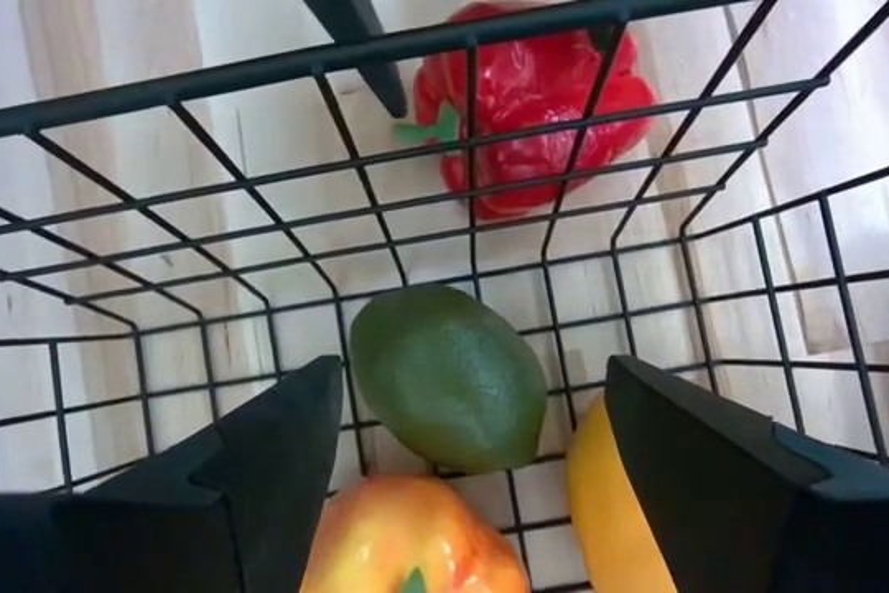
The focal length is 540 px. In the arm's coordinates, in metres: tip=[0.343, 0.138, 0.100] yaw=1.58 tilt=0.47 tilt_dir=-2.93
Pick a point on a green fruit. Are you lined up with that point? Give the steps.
Green fruit: at (448, 378)
Where the gripper would land: (488, 369)
Error right in the picture ≈ -0.012 m
Error up in the picture ≈ -0.003 m
Picture right, in the arm's axes = (cos(yaw), sin(yaw)) = (cos(1.58), sin(1.58)) = (-0.009, 1.000)
Picture up, in the arm's axes = (-sin(yaw), cos(yaw)) = (-1.000, -0.009)
Move = error right · picture right + error up · picture up = -0.012 · (-0.009, 1.000) + (-0.003) · (-1.000, -0.009) = (0.003, -0.012) m
New position = tip + move = (0.343, 0.138) + (0.003, -0.012) = (0.346, 0.126) m
Distance to move = √(0.003² + (-0.012)²) = 0.012 m
Lined up (within 0.02 m)? 0.012 < 0.02, so yes
